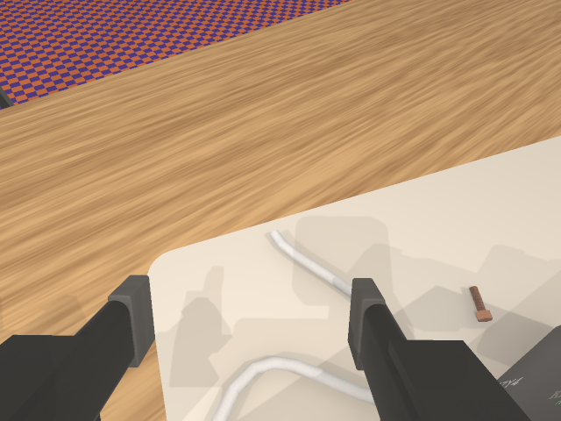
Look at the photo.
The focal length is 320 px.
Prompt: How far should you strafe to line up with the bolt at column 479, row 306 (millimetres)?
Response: That's 134mm to the right.

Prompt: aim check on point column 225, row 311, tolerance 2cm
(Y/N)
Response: N

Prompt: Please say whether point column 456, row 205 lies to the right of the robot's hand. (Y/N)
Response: Y

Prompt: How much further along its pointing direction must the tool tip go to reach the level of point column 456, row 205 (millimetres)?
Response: Roughly 140mm.

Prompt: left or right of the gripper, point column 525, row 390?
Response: Looks like right.

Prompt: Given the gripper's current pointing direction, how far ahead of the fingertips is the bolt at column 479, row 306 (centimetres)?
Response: That'd be 7cm.

